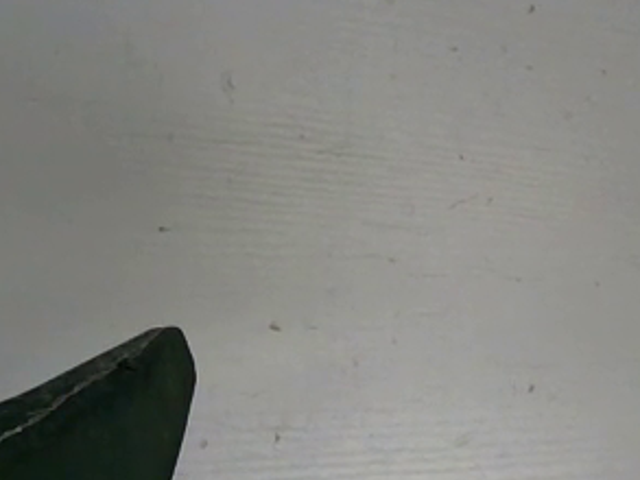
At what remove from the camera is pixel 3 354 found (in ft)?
0.894

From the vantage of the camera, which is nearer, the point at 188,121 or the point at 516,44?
the point at 188,121

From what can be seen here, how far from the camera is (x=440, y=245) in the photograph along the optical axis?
0.297m

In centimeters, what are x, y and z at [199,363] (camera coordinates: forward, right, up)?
(28.2, -3.7, -4.0)

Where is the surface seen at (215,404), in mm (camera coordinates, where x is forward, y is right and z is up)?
(283, -33, -53)

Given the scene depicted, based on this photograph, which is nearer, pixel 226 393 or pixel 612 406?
pixel 226 393

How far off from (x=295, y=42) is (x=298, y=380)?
0.112 metres

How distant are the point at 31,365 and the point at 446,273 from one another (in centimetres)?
13.5

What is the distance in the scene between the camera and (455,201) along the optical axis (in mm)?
299

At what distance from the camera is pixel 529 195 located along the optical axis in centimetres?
30.4

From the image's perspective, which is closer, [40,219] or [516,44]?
[40,219]

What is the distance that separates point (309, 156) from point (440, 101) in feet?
0.165

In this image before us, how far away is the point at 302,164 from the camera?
11.41 inches

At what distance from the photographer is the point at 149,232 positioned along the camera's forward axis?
281mm

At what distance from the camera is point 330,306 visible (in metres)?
0.290

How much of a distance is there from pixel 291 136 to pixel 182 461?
0.111m

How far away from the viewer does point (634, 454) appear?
309 mm

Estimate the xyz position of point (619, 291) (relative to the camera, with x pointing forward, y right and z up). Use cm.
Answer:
(30.9, 11.2, -1.9)

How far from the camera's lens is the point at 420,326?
0.295 metres

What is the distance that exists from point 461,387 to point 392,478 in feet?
0.130

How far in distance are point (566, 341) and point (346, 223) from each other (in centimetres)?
9.2
